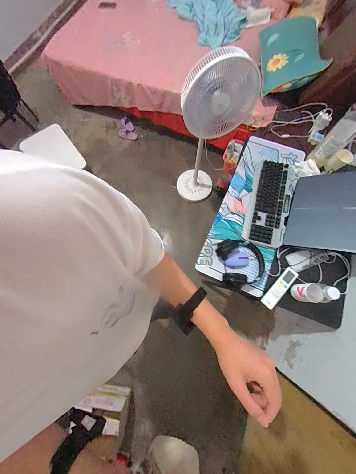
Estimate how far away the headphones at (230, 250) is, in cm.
75.0
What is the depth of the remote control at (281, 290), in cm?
73.8
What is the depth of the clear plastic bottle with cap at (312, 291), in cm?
64.6
